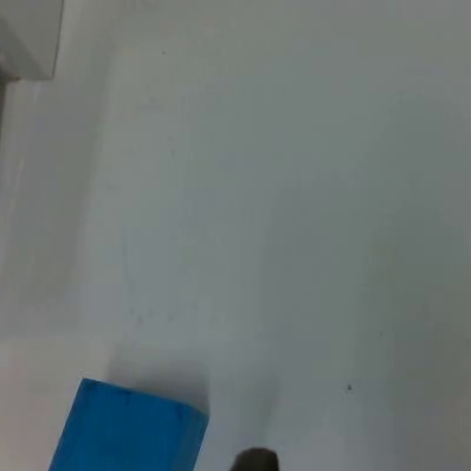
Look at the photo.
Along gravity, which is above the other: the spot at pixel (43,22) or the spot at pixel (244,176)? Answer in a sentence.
The spot at pixel (43,22) is higher.
